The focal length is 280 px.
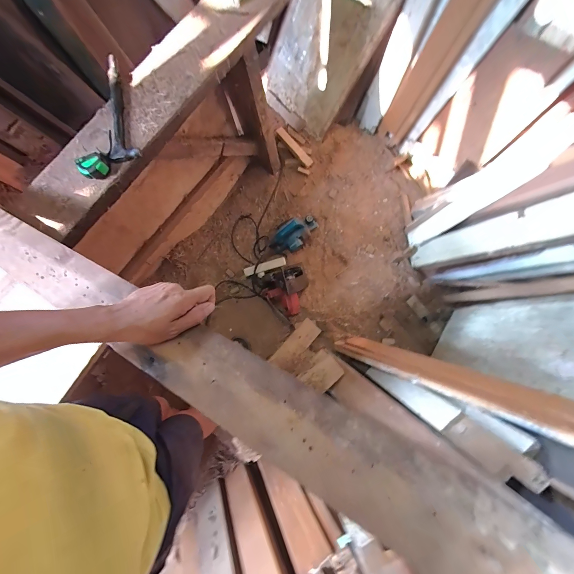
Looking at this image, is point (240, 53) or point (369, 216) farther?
point (369, 216)

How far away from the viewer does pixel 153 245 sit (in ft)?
4.01

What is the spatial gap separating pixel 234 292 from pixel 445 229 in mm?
1009

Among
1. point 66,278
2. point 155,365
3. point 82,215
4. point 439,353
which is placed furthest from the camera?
point 439,353

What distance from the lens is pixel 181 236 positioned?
134.1cm

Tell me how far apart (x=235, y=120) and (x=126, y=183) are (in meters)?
0.65

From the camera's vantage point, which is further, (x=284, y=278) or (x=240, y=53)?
(x=284, y=278)

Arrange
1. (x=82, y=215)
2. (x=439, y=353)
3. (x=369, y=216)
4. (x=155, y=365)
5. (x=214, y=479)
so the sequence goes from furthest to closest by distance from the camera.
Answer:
(x=369, y=216), (x=439, y=353), (x=214, y=479), (x=82, y=215), (x=155, y=365)

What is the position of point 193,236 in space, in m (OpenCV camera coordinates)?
(-0.470, -0.253, 1.401)

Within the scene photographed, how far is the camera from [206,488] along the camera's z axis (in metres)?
1.12

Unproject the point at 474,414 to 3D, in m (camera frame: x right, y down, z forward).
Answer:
(0.497, 0.337, 0.736)

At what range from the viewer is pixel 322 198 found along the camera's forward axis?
147.1 cm

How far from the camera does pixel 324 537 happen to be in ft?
2.47

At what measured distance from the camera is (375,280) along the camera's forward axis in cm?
140.2

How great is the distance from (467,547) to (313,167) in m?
1.51

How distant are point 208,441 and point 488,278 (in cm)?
136.1

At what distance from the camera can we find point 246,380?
353mm

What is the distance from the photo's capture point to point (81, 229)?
2.509 feet

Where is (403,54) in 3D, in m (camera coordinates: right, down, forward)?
(0.509, -1.015, 1.214)

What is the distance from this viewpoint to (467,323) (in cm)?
122.4

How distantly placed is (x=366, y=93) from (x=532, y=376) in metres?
1.39

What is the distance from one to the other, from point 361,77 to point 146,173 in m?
1.10
